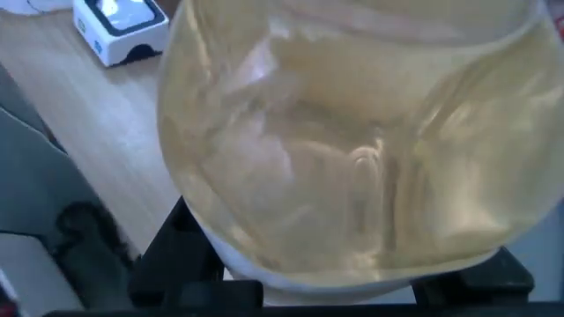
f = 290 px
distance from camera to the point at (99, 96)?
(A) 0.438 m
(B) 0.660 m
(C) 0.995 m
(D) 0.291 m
(A) 0.438 m
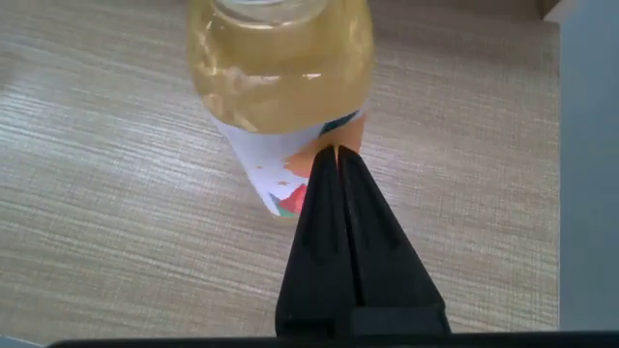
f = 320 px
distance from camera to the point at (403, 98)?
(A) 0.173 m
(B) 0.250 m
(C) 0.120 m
(B) 0.250 m
